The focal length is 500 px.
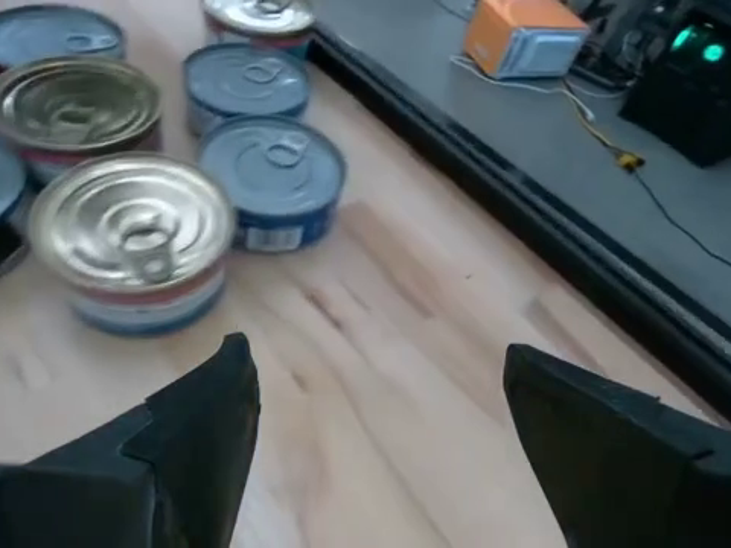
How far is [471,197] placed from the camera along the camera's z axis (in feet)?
1.146

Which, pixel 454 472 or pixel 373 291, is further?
pixel 373 291

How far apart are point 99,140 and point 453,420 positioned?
0.224m

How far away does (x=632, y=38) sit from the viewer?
2549mm

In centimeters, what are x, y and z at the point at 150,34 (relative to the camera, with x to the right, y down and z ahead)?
(-17.6, -19.5, 39.1)

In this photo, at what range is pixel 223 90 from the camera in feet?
1.022

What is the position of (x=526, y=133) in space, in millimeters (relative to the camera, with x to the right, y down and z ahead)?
(679, -597, 2125)

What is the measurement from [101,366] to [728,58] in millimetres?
2666

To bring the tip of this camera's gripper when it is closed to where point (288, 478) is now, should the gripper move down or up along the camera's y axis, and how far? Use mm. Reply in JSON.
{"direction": "down", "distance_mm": 66}

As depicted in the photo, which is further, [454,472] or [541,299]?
[541,299]

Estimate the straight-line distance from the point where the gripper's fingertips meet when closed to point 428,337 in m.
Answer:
0.159

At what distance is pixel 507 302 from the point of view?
294 millimetres

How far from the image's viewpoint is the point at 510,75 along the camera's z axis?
92.07 inches

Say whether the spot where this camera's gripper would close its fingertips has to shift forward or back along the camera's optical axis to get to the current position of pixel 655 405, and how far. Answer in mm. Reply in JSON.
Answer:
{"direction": "back", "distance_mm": 33}

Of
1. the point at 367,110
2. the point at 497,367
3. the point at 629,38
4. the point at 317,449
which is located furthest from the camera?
the point at 629,38

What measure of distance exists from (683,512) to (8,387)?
0.767 feet

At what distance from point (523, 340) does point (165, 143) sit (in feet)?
0.824

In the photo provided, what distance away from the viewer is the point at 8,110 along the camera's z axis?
241 millimetres

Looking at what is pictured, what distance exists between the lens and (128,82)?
27.5 centimetres

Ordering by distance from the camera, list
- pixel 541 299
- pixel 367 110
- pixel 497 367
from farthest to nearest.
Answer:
1. pixel 367 110
2. pixel 541 299
3. pixel 497 367

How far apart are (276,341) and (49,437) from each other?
10.3 cm

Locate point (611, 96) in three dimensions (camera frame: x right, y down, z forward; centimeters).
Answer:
(122.5, -88.6, 251.2)

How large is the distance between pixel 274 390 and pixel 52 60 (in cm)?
22.7

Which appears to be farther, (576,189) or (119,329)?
(576,189)

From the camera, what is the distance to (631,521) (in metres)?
0.069

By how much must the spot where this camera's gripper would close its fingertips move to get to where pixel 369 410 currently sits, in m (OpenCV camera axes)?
(-0.004, 0.045, 0.121)

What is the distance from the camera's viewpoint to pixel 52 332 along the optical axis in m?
0.218
